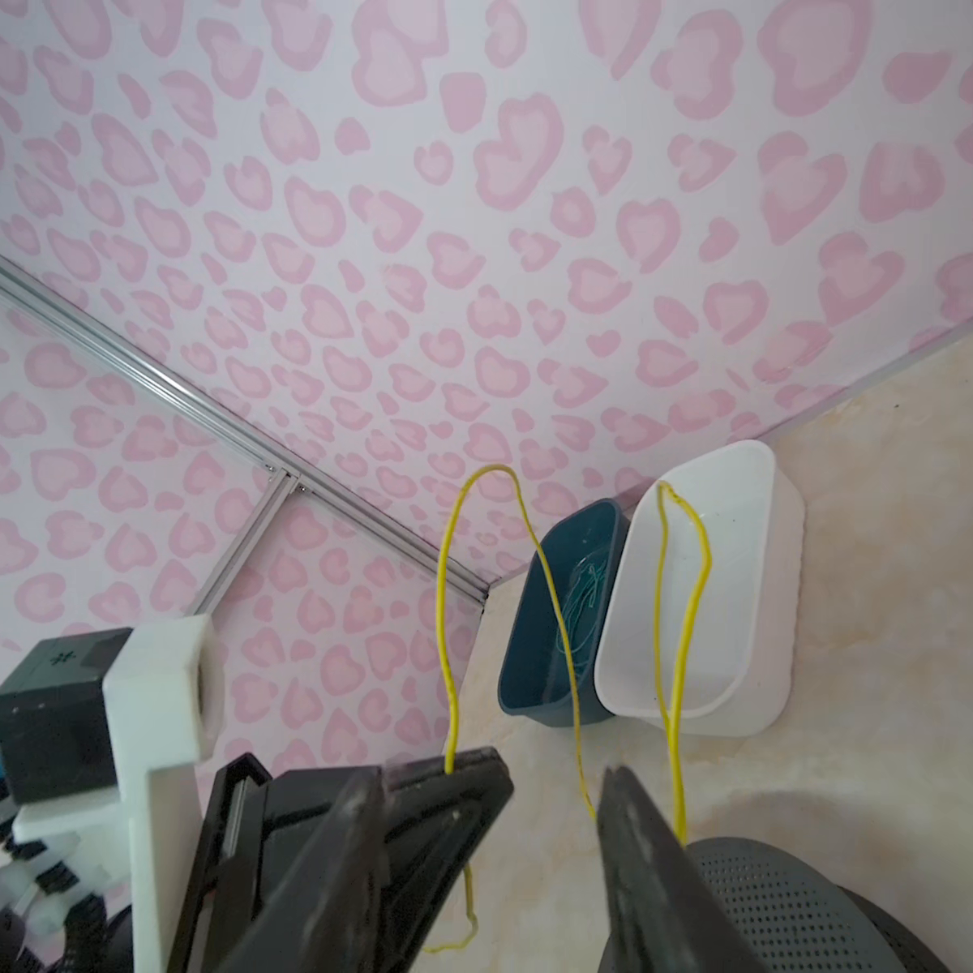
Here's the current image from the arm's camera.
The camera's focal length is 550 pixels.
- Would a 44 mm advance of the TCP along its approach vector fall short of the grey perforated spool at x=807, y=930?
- Yes
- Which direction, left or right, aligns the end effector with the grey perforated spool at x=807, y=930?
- Right
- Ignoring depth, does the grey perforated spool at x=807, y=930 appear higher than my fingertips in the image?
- No
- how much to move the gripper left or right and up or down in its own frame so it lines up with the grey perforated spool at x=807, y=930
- Right 158 mm; down 211 mm
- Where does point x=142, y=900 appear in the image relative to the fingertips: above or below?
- Below
